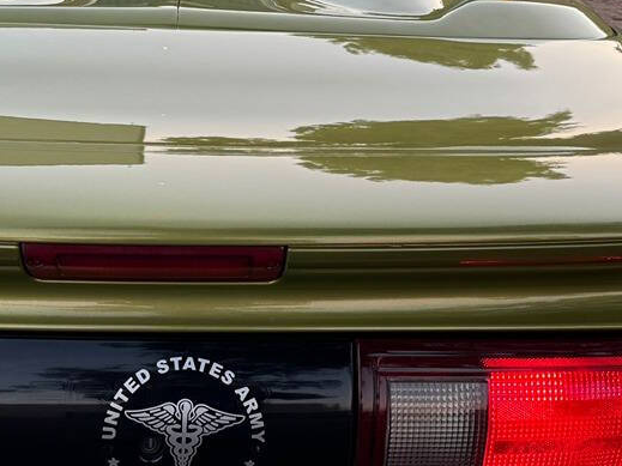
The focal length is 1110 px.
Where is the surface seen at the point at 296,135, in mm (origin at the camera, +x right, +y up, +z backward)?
(-18, 115, -1301)

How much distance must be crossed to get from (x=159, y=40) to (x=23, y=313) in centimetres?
61

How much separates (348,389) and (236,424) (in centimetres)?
12

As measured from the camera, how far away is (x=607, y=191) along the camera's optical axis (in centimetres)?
124

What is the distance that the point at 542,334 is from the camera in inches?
48.9

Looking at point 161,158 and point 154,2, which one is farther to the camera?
point 154,2

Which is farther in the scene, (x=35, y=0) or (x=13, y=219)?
(x=35, y=0)

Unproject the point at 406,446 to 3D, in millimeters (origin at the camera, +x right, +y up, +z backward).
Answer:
(103, -231, -1226)

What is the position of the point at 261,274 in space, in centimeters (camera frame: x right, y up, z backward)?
(-5, -4, -115)

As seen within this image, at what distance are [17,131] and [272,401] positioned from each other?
1.40 feet

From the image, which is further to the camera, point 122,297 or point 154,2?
point 154,2

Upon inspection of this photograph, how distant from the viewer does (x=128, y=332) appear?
1.15m

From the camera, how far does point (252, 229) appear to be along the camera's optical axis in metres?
1.12

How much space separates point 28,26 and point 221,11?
34 cm

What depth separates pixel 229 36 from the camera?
1649 mm

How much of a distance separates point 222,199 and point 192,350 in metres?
0.16

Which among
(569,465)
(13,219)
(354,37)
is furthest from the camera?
(354,37)

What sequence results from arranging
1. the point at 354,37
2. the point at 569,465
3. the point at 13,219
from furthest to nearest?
the point at 354,37
the point at 569,465
the point at 13,219

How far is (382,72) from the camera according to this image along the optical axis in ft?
5.12

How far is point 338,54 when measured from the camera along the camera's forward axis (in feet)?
5.33

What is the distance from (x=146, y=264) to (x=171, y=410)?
161mm

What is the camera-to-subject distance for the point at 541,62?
5.47 ft

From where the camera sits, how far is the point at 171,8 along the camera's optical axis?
5.94 feet
